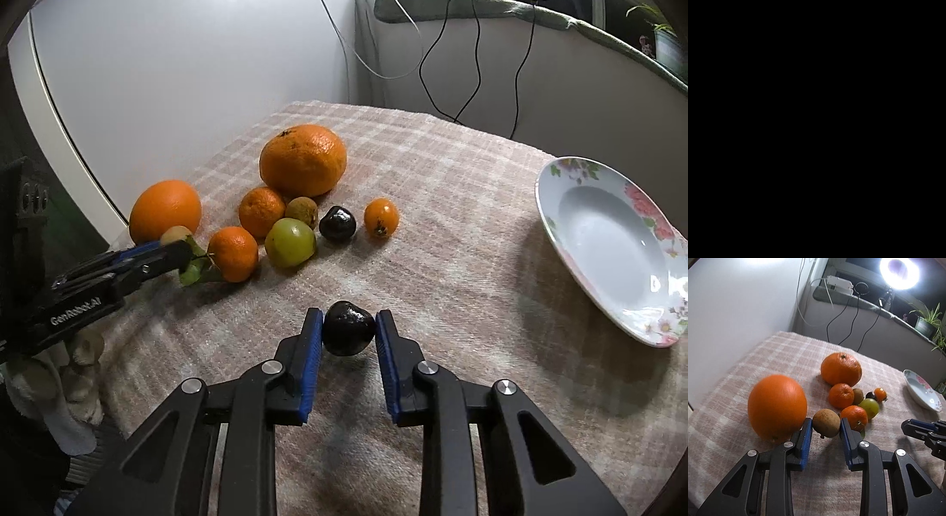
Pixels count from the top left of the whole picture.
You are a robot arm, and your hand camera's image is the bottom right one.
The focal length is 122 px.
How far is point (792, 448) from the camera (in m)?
0.074
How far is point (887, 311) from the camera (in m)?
0.473
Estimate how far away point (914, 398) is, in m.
0.262
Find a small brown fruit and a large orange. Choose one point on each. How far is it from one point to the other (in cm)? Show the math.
Small brown fruit: pixel (826, 420), depth ≈ 10.6 cm
Large orange: pixel (777, 405), depth ≈ 9.2 cm
Offset across the image ≈ 4.2 cm
Depth offset = 10.6 - 9.2 = 1.4 cm
Straight-line distance = √(offset across the image² + depth offset²) = √(4.2² + 1.4²) = 4.4 cm
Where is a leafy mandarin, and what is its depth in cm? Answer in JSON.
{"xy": [854, 417], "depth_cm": 13.9}
